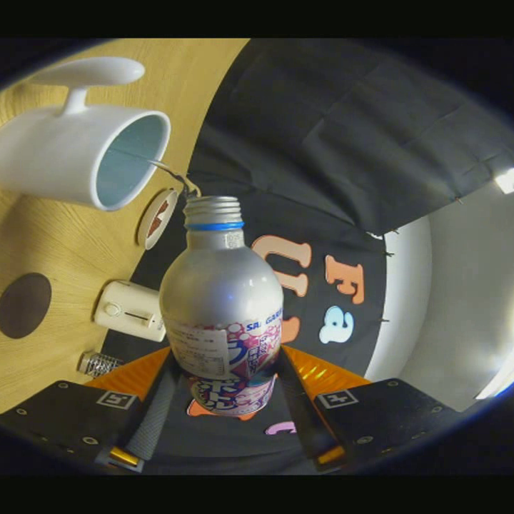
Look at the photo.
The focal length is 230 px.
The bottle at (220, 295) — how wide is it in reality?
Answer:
58 millimeters.
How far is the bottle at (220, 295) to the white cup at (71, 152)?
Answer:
113 millimeters.
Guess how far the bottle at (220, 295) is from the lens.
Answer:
98 millimeters.
